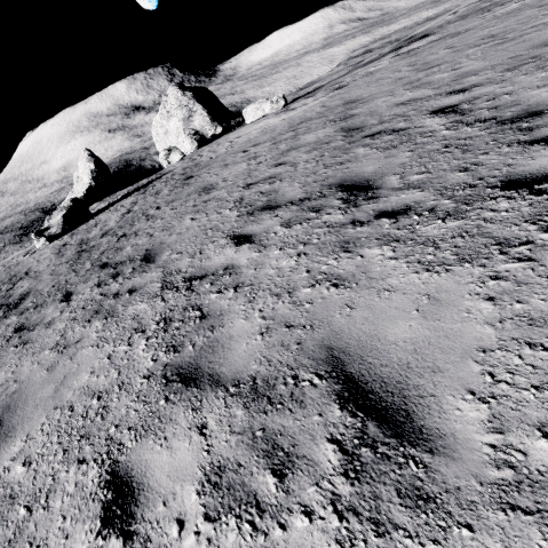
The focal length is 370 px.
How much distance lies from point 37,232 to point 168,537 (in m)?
17.7

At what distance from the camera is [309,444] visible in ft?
7.75

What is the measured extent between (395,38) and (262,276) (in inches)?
3486

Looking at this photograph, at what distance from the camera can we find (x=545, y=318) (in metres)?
2.57

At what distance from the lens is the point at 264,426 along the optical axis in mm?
2602

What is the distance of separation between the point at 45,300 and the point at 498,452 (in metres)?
8.49

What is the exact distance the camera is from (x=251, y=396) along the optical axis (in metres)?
2.89

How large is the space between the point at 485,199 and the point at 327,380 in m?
2.77

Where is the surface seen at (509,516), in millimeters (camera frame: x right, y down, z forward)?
(1069, 1113, 1718)

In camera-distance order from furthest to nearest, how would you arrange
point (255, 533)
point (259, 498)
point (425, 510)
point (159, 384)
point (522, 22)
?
point (522, 22) > point (159, 384) > point (259, 498) > point (255, 533) > point (425, 510)

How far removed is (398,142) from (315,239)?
328 cm

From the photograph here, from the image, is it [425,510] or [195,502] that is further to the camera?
[195,502]

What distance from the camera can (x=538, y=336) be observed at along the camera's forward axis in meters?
2.46

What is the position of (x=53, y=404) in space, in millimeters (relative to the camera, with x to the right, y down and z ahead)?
(-2519, 1483, 3880)

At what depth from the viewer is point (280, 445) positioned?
2.42 m

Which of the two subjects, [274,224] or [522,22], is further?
[522,22]

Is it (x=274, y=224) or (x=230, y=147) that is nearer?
(x=274, y=224)

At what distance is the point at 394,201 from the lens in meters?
4.94

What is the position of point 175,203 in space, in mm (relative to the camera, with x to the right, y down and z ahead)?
(-3039, -2145, 11058)

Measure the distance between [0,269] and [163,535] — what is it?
62.9 feet

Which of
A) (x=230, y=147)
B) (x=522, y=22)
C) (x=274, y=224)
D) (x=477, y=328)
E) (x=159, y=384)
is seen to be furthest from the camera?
(x=230, y=147)

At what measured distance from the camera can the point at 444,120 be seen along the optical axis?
6933 millimetres

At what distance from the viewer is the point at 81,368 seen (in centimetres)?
434
